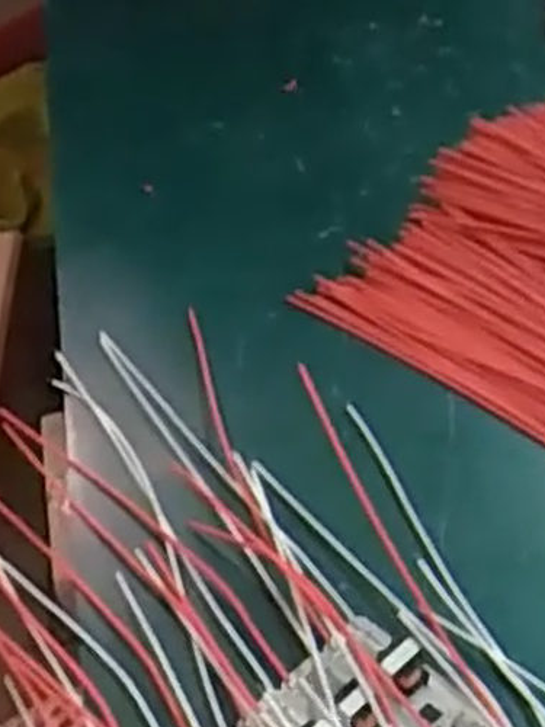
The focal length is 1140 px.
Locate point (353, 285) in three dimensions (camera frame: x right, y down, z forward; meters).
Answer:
(0.027, -0.025, 0.385)

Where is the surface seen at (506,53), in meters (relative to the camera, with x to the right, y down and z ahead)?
(0.097, -0.125, 0.483)

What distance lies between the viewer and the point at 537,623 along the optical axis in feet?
0.95

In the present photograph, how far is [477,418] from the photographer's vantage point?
13.38 inches

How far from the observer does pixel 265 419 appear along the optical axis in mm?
344

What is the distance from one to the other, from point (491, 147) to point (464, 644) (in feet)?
0.63

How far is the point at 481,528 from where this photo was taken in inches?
12.16

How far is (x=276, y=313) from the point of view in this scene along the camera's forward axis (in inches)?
15.16

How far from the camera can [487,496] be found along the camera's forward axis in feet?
1.04

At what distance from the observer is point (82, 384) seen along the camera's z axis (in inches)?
14.41

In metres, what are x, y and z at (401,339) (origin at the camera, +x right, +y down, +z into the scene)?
(0.042, -0.007, 0.367)

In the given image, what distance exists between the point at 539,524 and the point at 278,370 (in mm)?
99

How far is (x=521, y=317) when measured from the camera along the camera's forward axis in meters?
0.36

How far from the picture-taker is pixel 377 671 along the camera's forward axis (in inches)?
10.48
